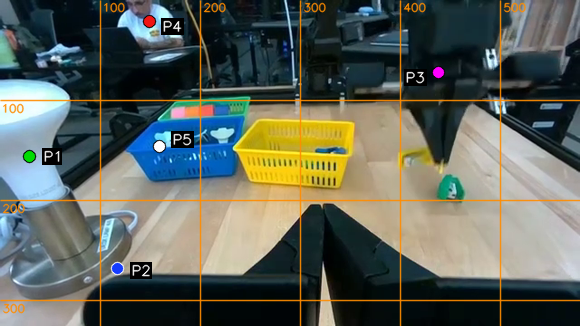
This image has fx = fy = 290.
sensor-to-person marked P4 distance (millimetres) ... 2097
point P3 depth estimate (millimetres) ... 265
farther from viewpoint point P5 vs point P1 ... point P5
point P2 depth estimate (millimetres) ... 282
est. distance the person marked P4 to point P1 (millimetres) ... 2298
